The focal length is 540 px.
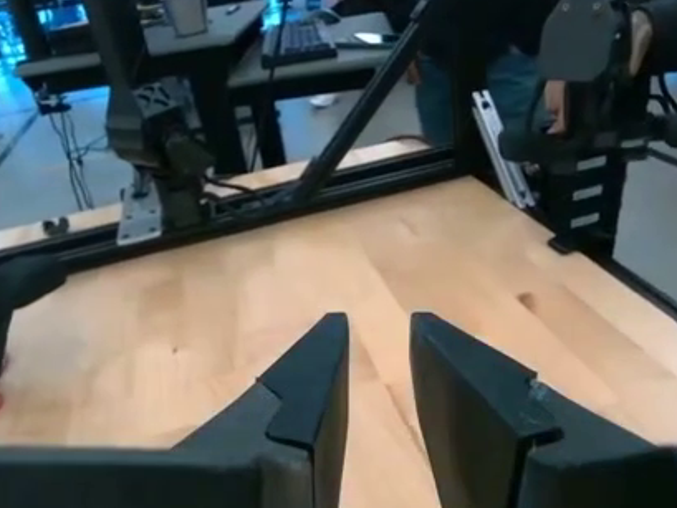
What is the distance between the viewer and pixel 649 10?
0.452 meters

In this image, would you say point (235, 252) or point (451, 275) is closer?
point (451, 275)

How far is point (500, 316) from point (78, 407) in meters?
0.348

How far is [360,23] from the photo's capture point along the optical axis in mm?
1318

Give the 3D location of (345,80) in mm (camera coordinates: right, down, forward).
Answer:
(13, -342, 1056)

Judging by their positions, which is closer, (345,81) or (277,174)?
(277,174)

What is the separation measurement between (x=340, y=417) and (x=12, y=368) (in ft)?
1.620

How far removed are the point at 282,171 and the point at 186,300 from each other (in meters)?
0.304

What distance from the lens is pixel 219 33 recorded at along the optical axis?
3.493 feet

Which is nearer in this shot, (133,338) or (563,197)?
(133,338)

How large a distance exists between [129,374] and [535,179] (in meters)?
0.550

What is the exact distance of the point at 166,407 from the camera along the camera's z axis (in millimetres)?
406

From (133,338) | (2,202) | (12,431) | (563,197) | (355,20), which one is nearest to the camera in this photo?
(12,431)

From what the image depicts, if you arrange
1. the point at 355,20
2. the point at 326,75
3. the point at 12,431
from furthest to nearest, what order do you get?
the point at 355,20
the point at 326,75
the point at 12,431

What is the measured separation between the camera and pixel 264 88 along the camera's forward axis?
3.471 feet

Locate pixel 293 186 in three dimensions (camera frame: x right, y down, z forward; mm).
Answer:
(-55, -84, 666)

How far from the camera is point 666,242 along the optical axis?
1915mm

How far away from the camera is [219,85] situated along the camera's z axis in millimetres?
1057

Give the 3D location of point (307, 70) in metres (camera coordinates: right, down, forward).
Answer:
(-0.061, -0.359, 1.045)

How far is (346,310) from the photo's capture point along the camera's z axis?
18.98 inches

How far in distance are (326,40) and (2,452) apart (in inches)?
47.27

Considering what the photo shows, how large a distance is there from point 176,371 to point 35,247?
0.320 meters

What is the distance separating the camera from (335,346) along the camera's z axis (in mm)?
87
